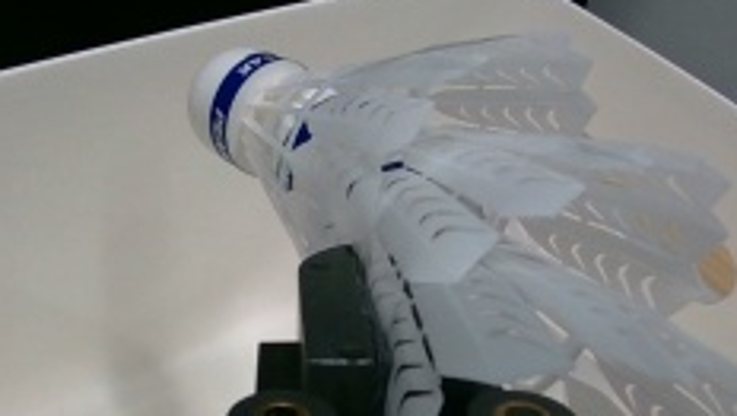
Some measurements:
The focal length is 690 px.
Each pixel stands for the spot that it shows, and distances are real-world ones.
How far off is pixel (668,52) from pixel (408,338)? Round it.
151 cm

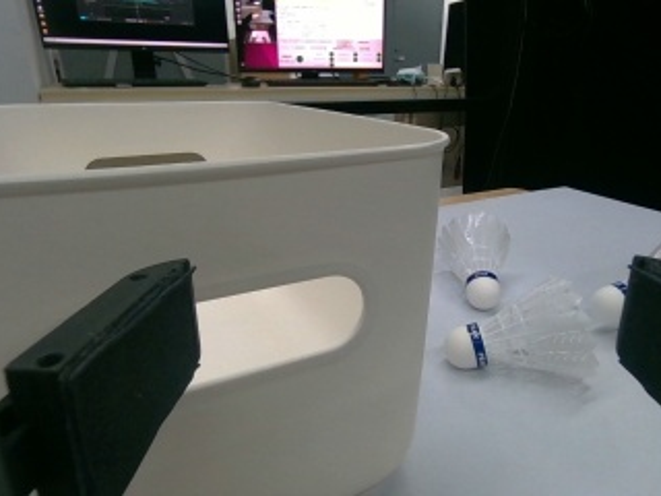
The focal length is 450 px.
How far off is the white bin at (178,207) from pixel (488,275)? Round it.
27 cm

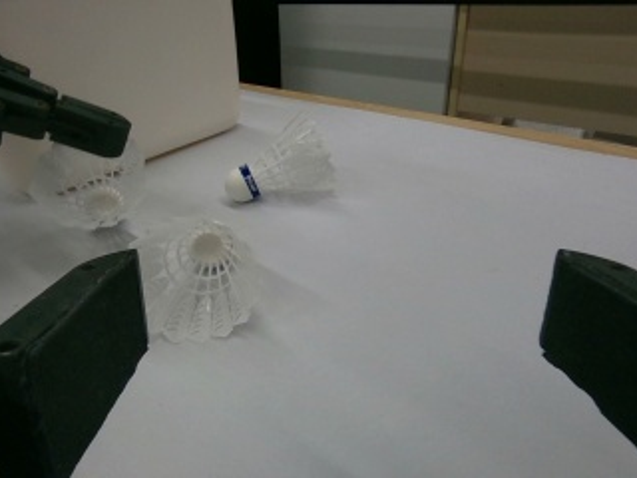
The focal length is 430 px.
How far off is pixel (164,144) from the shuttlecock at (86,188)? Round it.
15 cm

